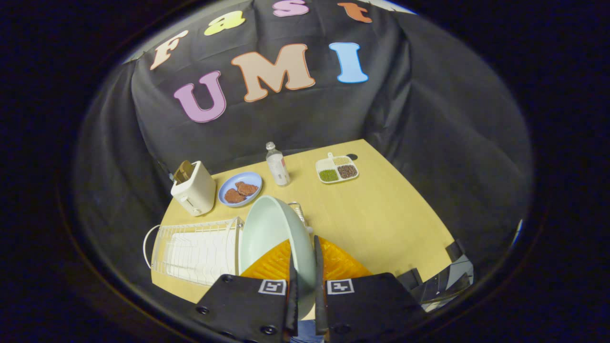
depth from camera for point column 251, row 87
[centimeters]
approx. 61.2 cm

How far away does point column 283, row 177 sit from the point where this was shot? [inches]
approx. 23.0 in

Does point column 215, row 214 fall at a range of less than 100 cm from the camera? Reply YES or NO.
YES

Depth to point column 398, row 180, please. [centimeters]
approx. 54.7 cm

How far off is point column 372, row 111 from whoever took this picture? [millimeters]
approx. 757 mm

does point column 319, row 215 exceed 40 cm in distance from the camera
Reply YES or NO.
YES

